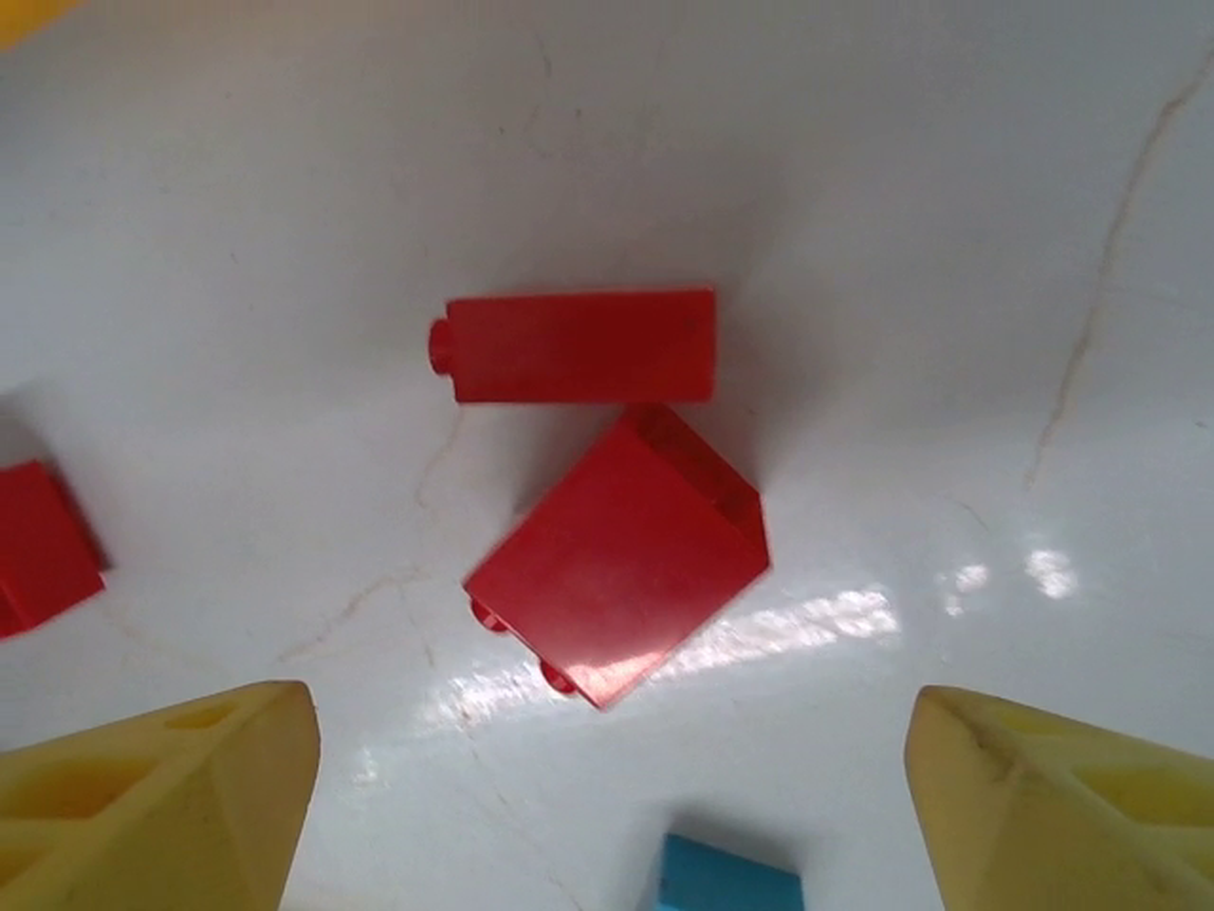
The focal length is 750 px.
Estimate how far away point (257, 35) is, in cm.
13.0
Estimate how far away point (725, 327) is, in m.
0.13
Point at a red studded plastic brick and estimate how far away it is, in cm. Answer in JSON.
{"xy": [48, 558], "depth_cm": 15.4}
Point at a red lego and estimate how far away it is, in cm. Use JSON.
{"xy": [647, 539], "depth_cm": 11.2}
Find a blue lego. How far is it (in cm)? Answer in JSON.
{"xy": [706, 877], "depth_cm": 15.5}
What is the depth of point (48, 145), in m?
0.14
